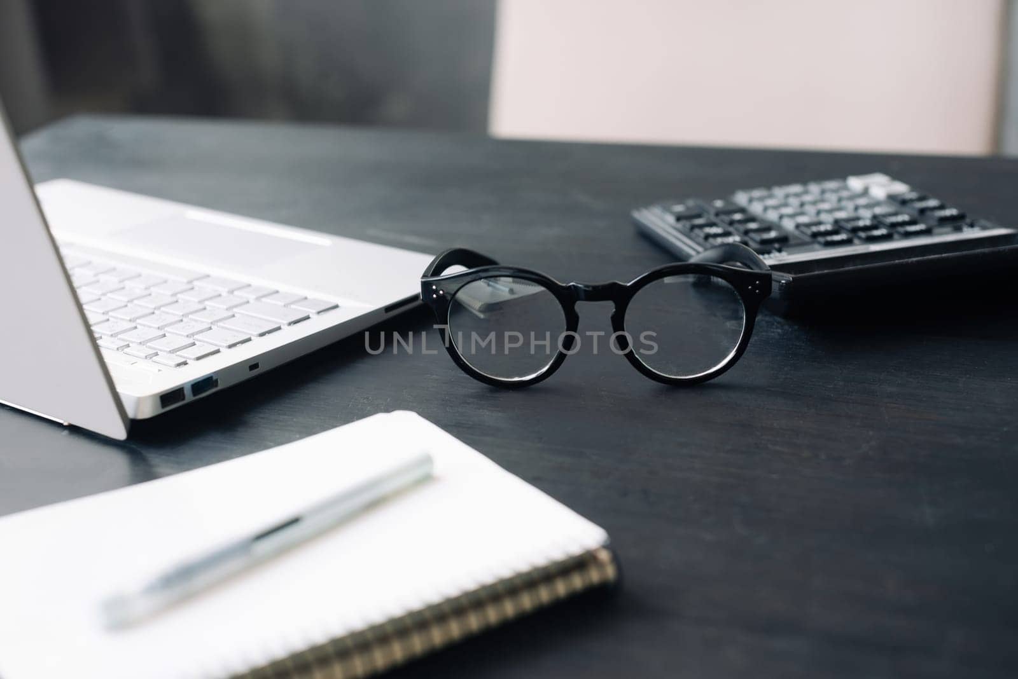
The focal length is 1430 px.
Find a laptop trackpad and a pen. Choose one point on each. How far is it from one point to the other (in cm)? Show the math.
Laptop trackpad: pixel (219, 240), depth ~ 76.9 cm
Pen: pixel (261, 543), depth ~ 47.1 cm
Offset in the image plane ~ 14.1 cm
Depth offset = 76.9 - 47.1 = 29.8 cm
Total distance = sqrt(offset in the image plane**2 + depth offset**2) = sqrt(14.1**2 + 29.8**2) = 33.0 cm
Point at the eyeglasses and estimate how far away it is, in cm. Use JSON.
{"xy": [644, 317], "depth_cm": 63.0}
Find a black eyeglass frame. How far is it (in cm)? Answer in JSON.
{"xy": [600, 292], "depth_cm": 60.7}
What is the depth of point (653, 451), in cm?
55.7
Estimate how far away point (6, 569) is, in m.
0.474
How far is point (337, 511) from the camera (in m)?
0.486
